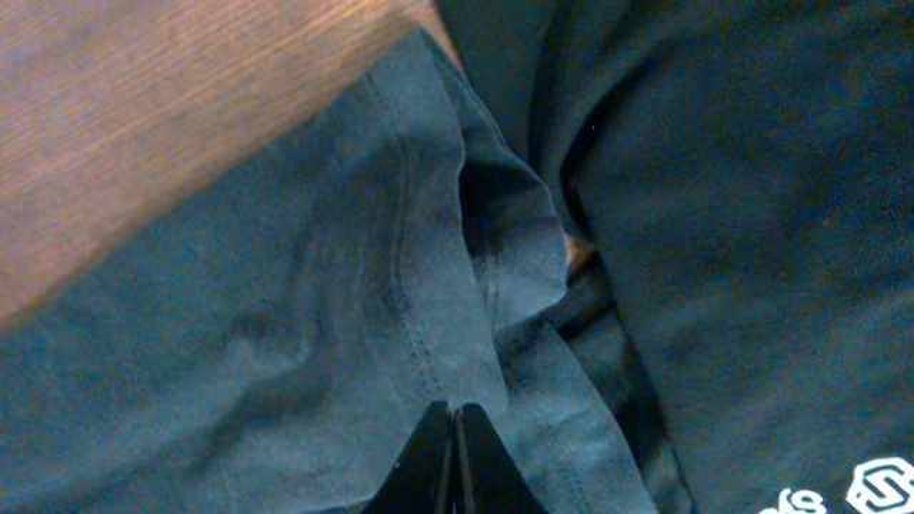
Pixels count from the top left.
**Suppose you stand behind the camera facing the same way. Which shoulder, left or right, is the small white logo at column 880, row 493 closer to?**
right

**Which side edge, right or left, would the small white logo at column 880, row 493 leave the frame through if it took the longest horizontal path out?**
left

